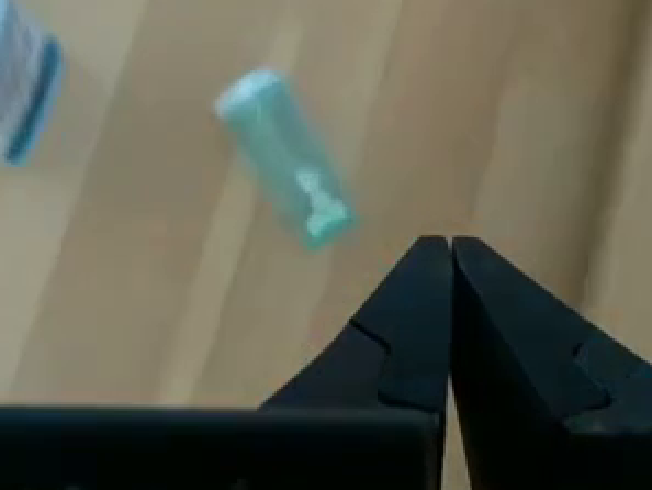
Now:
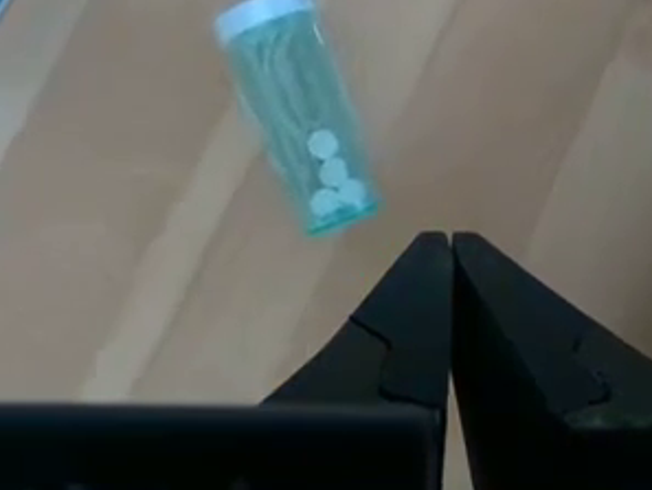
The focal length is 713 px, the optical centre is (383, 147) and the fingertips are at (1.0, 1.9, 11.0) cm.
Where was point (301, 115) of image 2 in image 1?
[289, 160]
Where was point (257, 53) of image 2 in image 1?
[250, 119]
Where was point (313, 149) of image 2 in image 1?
[302, 183]
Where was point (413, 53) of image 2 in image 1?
[362, 101]
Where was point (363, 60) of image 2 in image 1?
[325, 112]
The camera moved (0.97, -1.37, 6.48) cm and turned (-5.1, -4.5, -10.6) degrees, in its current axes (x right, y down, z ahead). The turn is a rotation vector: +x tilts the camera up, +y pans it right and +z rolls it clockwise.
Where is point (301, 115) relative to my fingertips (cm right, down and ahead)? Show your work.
Match in image 1: (289, 160)
Lens distortion: small
With the camera's turn undone = (289, 160) rotated by (5.1, 4.5, 10.6) degrees = (350, 85)
Shift in x = 350 − 301 = 49 px
Pixels from centre = 350 − 383 = -33 px
Depth = (focal length × move right − pixels from centre × move ahead) / shift = (713 × 0.97 − (-33) × 6.48) / 49 = (691.61 − (-213.84)) / 49 = 905.45 / 49 = 18.5 cm
Right of the camera = (x − centre x) × depth / focal length = (301 − 383) × 18.5 / 713 = -2.1 cm
Down from the camera = (y − centre y) × depth / focal length = (115 − 147) × 18.5 / 713 = -0.8 cm
From the fingertips = (right, down, depth) − fingertips = (-2.1, -0.8, 18.5) − (1.0, 1.9, 11.0) = (-3.1, -2.7, 7.5) cm
Would the fingertips close on that exact spot? no
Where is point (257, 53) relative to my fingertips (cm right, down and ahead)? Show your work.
Match in image 1: (250, 119)
Lens distortion: small
With the camera's turn undone = (250, 119) rotated by (5.1, 4.5, 10.6) degrees = (319, 37)
Shift in x = 319 − 257 = 62 px
Pixels from centre = 319 − 383 = -64 px
Depth = (focal length × move right − pixels from centre × move ahead) / shift = (713 × 0.97 − (-64) × 6.48) / 62 = (691.61 − (-414.72)) / 62 = 1106.33 / 62 = 17.8 cm
Right of the camera = (x − centre x) × depth / focal length = (257 − 383) × 17.8 / 713 = -3.1 cm
Down from the camera = (y − centre y) × depth / focal length = (53 − 147) × 17.8 / 713 = -2.3 cm
From the fingertips = (right, down, depth) − fingertips = (-3.1, -2.3, 17.8) − (1.0, 1.9, 11.0) = (-4.1, -4.2, 6.8) cm
Would the fingertips close on that exact spot? no
